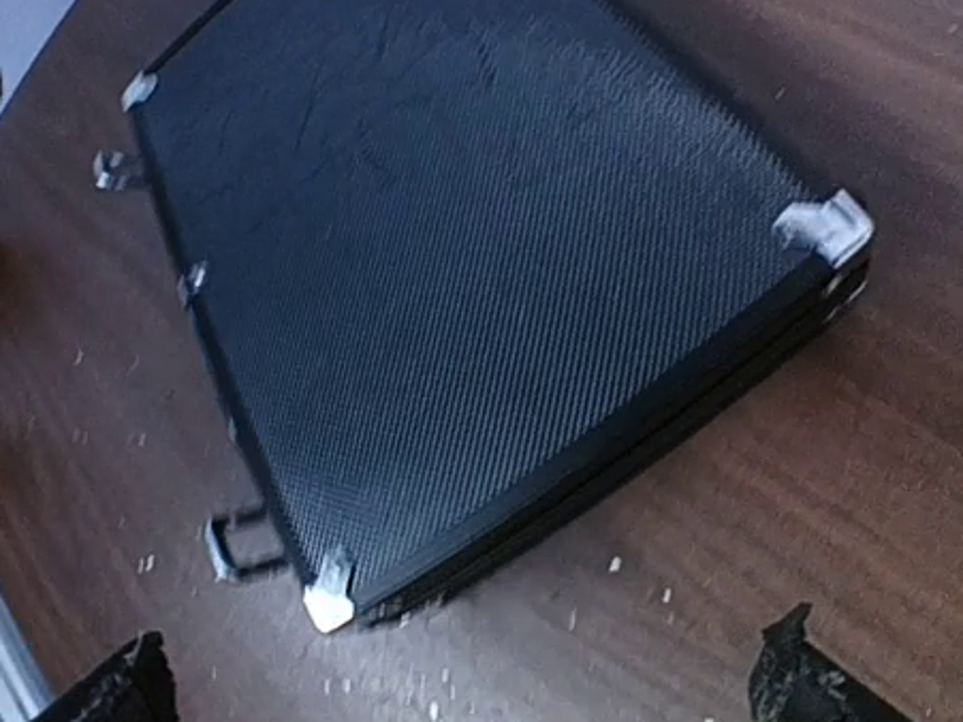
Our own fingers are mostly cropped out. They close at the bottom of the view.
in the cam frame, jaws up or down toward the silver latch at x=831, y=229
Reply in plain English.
Up, in the image.
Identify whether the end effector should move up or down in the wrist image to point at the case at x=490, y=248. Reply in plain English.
Up in the wrist-cam view.
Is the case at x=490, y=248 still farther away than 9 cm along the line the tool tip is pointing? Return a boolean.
True
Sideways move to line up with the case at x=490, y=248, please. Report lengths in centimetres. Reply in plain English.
Around 1.0 cm right.
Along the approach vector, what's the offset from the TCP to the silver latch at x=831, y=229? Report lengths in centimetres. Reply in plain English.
10.8 cm in the pointing direction.
